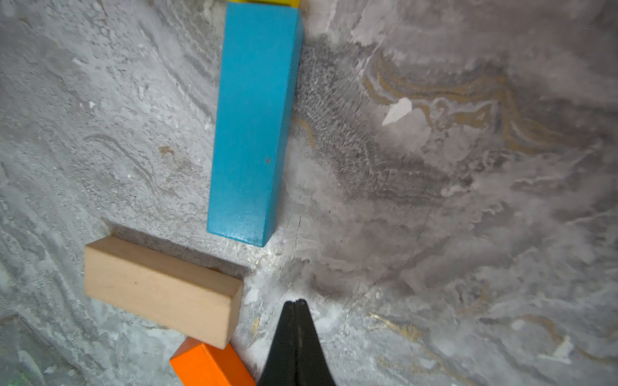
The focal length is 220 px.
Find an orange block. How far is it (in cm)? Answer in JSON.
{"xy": [204, 365], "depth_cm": 11.3}
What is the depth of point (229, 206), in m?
0.10
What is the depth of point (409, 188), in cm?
9.4
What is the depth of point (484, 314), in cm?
9.6
